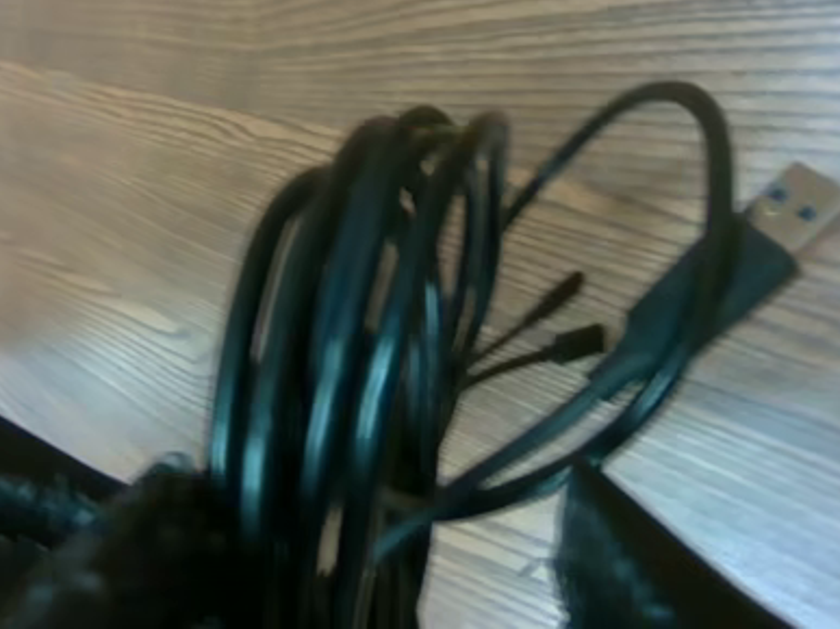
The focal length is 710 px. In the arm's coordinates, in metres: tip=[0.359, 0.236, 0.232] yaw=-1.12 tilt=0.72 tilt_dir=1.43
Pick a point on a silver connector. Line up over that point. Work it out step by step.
Silver connector: at (802, 202)
Where the gripper would land: (391, 493)
Gap right in the picture ~ 0.022 m
Gap up in the picture ~ 0.039 m
Picture right, in the arm's axes = (cos(yaw), sin(yaw)) = (cos(-1.12), sin(-1.12)) = (0.436, -0.900)
Picture up, in the arm's axes = (-sin(yaw), cos(yaw)) = (0.900, 0.436)
Move = gap right * picture right + gap up * picture up = 0.022 * (0.436, -0.900) + 0.039 * (0.900, 0.436) = (0.045, -0.003) m
Goal = tip + move = (0.359, 0.236) + (0.045, -0.003) = (0.404, 0.233) m
Length of the move = sqrt(0.045**2 + (-0.003)**2) = 0.045 m
Lined up before the move (within 0.02 m)? 0.045 >= 0.02, so no
